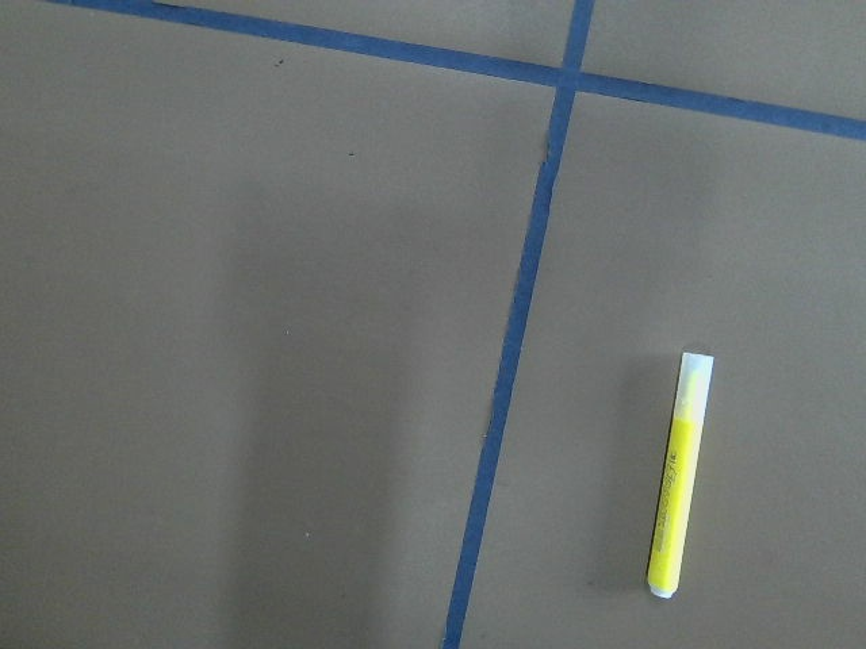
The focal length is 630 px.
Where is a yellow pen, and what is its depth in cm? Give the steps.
Position in the image: (696, 365)
Endpoints: (659, 596), (698, 354)
Size in pixels = √((698 - 659)² + (596 - 354)²) = 245 px
Physical size ≈ 13.3 cm
Distance = focal length · physical size / size in pixels = 630 · 13.3 / 245 = 34.2 cm
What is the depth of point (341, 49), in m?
0.35
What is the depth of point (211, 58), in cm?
35.4
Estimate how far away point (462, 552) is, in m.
0.35
